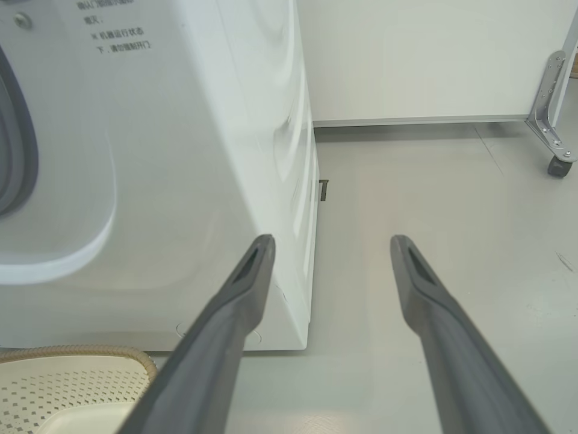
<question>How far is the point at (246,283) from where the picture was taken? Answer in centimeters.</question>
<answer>8.2 centimeters</answer>
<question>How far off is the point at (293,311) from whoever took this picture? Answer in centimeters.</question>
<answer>33.1 centimeters</answer>
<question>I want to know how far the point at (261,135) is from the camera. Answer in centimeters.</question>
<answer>24.2 centimeters</answer>
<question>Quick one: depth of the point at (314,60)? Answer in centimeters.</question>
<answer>64.9 centimeters</answer>
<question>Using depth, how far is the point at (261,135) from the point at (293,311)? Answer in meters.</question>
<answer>0.195 meters</answer>
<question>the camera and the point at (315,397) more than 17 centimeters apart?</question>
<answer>yes</answer>
